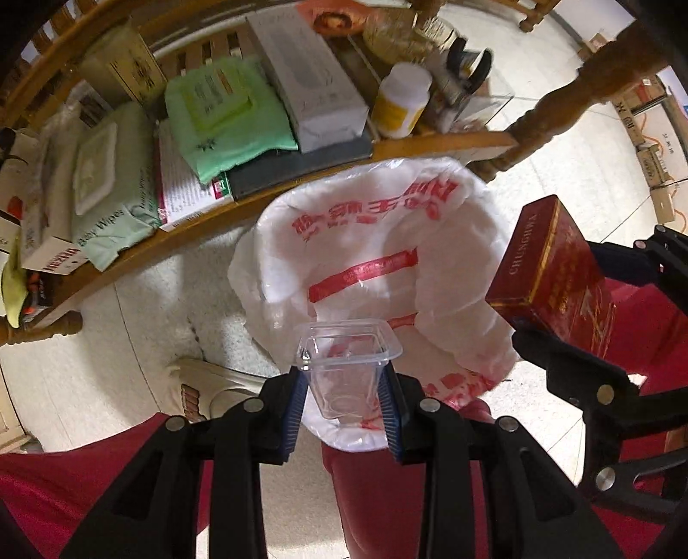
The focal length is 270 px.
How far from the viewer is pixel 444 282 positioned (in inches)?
11.97

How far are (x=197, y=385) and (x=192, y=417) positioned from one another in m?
0.05

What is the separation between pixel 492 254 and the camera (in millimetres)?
220

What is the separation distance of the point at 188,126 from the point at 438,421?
28.3 centimetres

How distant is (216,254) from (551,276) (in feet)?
1.46

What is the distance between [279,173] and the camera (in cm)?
23.4

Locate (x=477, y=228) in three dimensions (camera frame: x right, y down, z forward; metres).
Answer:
(0.133, -0.059, 0.229)

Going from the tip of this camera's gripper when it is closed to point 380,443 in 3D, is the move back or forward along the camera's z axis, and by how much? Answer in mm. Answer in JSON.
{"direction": "forward", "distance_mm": 65}

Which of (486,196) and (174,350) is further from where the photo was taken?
(174,350)

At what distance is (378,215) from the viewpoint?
0.29 m

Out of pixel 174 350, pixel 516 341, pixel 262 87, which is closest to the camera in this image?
pixel 516 341

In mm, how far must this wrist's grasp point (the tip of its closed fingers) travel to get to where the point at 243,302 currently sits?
104

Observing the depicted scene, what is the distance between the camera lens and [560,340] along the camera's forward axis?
2.88 inches

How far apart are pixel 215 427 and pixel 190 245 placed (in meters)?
0.42

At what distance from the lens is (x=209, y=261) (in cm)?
40.7

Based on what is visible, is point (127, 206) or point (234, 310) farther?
point (234, 310)

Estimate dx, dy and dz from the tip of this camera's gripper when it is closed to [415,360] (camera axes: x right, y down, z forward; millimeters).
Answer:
(88, 51, 171)

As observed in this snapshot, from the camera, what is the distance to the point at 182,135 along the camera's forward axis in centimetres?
18.2

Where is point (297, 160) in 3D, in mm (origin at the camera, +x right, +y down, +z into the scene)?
(-43, -127, 235)

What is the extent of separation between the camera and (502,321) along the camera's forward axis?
22.8 cm

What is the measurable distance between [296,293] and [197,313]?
254mm

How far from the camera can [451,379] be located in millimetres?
242

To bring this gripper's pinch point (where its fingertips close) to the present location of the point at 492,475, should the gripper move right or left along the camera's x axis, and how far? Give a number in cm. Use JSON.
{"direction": "right", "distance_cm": 4.3}

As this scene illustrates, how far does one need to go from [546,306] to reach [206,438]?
121 millimetres

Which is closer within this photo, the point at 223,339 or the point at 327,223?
the point at 327,223

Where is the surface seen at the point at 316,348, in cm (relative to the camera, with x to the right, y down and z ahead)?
(-1.2, 2.9, 12.6)

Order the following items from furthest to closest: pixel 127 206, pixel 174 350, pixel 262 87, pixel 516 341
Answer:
pixel 174 350, pixel 262 87, pixel 127 206, pixel 516 341
